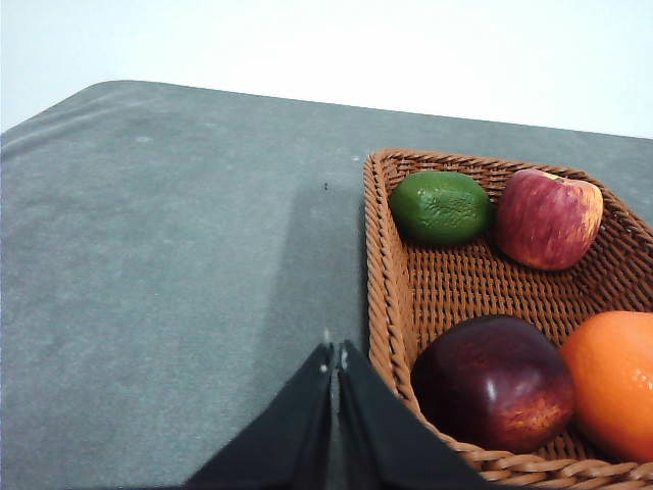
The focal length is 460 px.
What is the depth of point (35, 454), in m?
0.208
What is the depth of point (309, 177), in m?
0.485
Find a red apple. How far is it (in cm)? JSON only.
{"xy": [547, 217], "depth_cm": 32.1}
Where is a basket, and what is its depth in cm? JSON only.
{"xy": [383, 276], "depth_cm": 24.6}
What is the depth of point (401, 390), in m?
0.182
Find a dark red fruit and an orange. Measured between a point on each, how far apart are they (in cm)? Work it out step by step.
Dark red fruit: at (495, 380), depth ~ 19.0 cm
Orange: at (616, 380), depth ~ 20.4 cm
Difference in the image plane ~ 5.8 cm
Depth difference = 20.4 - 19.0 = 1.4 cm
Total distance = sqrt(difference in the image plane**2 + depth difference**2) = sqrt(5.8**2 + 1.4**2) = 6.0 cm
